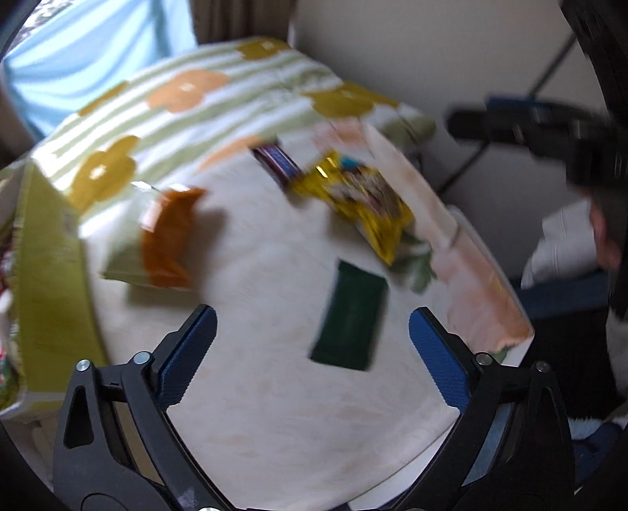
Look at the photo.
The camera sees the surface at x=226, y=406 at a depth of 16.0 cm.
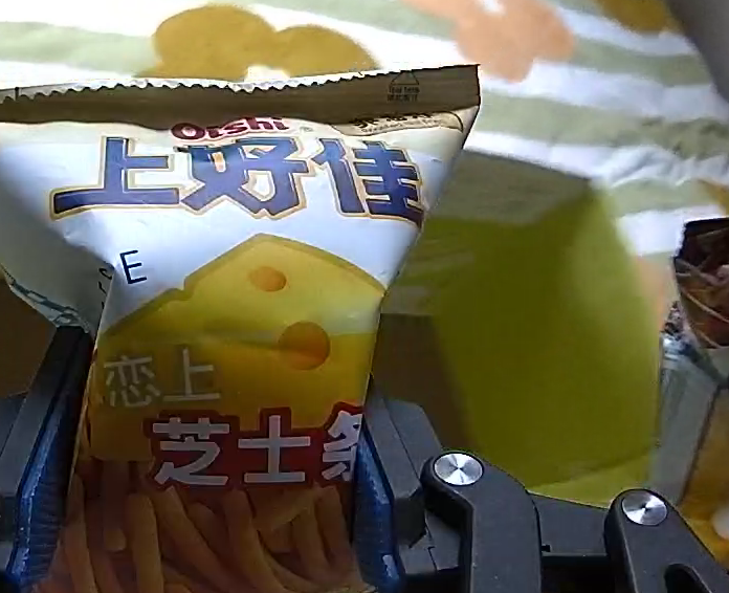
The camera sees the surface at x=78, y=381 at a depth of 9.7 cm.
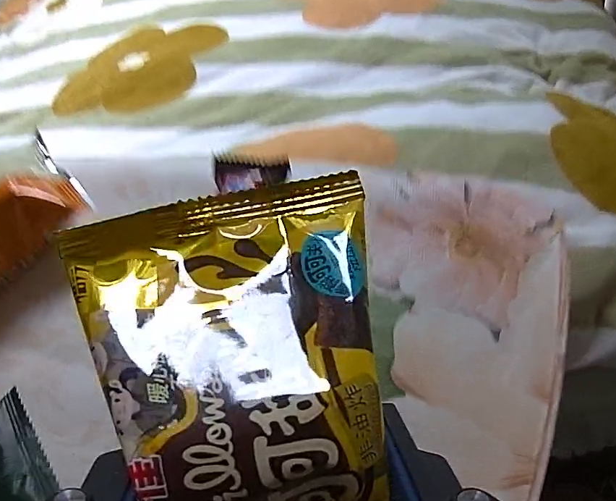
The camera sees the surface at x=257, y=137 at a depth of 47.6 cm.
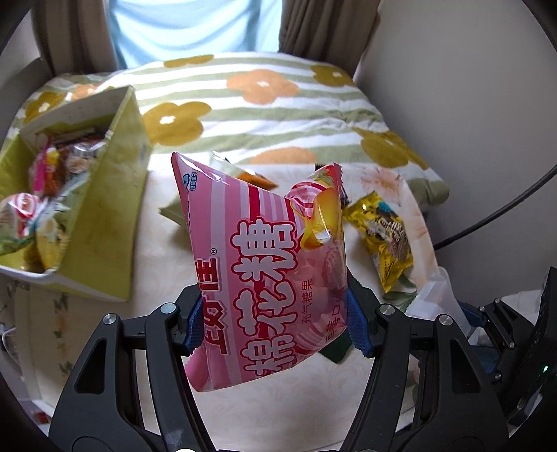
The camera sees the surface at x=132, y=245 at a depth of 21.1 cm.
